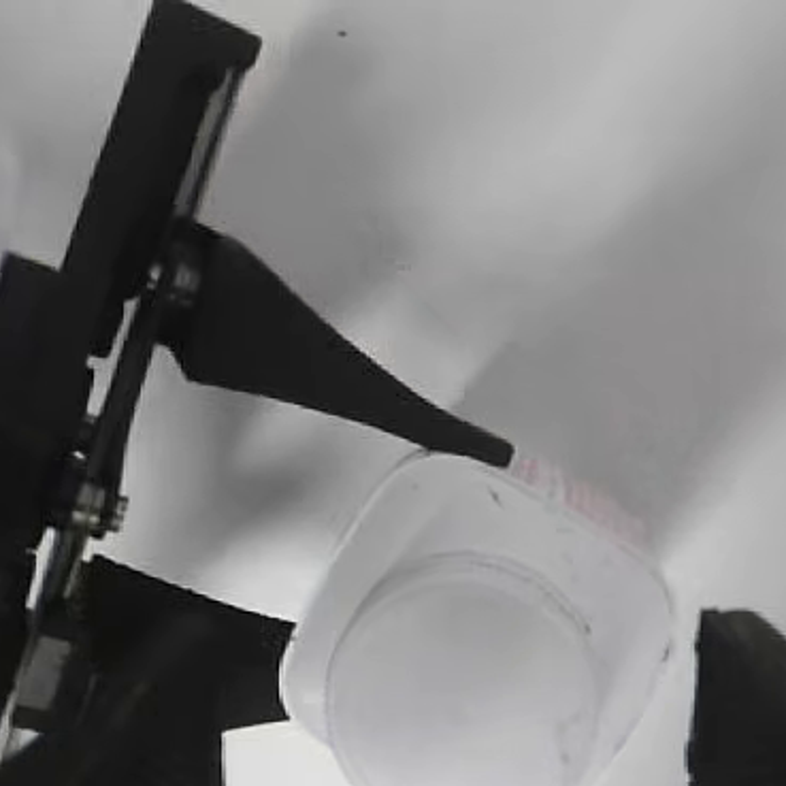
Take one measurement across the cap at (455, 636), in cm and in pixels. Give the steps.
Physical size ≈ 5.8 cm
Edge pixels: (330, 566), (629, 734)
Size in the image = √((629 − 330)² + (734 − 566)²) = 343 px
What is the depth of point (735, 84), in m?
0.258
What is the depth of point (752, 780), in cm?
10.0
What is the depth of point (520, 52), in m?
0.263
